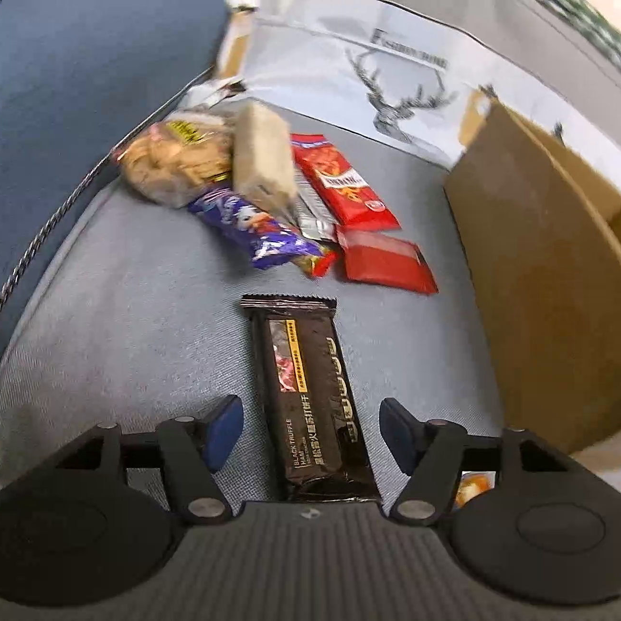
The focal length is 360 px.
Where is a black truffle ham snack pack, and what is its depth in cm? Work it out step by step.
Position in the image: (311, 396)
Opposite edges: (262, 407), (350, 389)
Apparent size = √((350 - 262)² + (407 - 389)²) = 90 px
Actual size ≈ 4.0 cm
Depth = focal length × actual size / apparent size = 360 × 4.0 / 90 = 16.0 cm
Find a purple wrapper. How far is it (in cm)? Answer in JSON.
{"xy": [255, 229], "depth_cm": 18.4}
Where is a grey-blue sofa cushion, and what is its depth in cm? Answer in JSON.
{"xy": [131, 334], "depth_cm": 16.6}
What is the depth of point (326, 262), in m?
0.235
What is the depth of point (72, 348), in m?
0.144
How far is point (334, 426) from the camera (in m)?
0.145
